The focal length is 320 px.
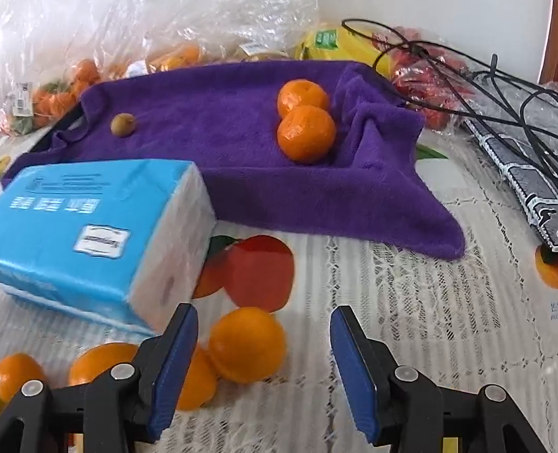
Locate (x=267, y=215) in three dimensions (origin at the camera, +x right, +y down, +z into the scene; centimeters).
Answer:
(-0.7, -0.7, 19.4)

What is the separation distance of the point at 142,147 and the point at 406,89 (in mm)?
269

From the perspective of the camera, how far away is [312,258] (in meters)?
0.182

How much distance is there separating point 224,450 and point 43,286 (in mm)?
118

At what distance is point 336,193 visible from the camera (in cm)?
17.7

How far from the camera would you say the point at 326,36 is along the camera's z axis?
33.0 centimetres

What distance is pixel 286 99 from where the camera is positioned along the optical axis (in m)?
0.252

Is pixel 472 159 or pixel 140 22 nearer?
pixel 472 159

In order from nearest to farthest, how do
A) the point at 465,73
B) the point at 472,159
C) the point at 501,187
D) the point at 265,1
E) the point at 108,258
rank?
the point at 108,258 → the point at 501,187 → the point at 472,159 → the point at 465,73 → the point at 265,1

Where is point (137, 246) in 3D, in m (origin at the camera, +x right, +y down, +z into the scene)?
(-0.058, 0.008, 0.122)

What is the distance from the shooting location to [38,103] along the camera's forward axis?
13.25 inches

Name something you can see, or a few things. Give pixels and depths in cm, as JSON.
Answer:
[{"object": "loose mandarin", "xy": [248, 343], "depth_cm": 12.2}]

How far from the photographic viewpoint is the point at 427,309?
6.06 inches

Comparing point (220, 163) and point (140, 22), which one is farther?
point (140, 22)

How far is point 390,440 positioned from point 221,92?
0.356 m

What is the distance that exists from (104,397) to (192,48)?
38.8cm

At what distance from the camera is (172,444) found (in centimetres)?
11.5

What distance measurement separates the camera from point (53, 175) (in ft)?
0.523
